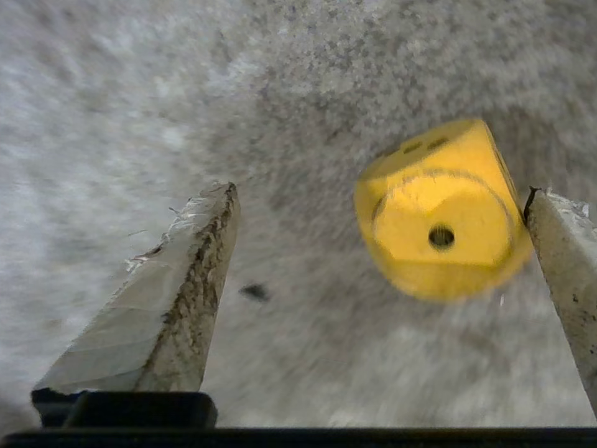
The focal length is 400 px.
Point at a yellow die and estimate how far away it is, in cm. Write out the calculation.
Position in the image: (444, 234)
Opposite edges: (367, 248), (513, 187)
Size in the image = sqrt((513 - 367)^2 + (248 - 187)^2) = 158 px
Physical size ≈ 4.9 cm
Depth = focal length * physical size / size in the image = 400 * 4.9 / 158 = 12.4 cm
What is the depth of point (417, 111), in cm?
16.9
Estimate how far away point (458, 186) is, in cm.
11.6
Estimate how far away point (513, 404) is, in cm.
21.5
